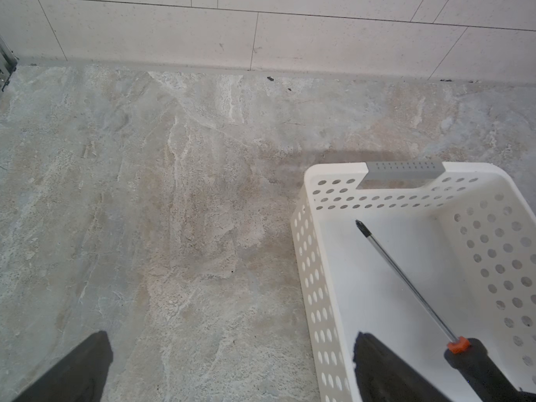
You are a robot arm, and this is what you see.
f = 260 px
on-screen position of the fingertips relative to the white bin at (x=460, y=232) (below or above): Below.
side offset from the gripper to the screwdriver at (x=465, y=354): 18.3 centimeters right.
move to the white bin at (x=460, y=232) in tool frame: 25.0 centimeters right / 9.0 centimeters down / 17.6 centimeters forward.
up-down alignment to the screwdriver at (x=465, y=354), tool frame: 12.1 centimeters down.
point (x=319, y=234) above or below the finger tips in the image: Above.
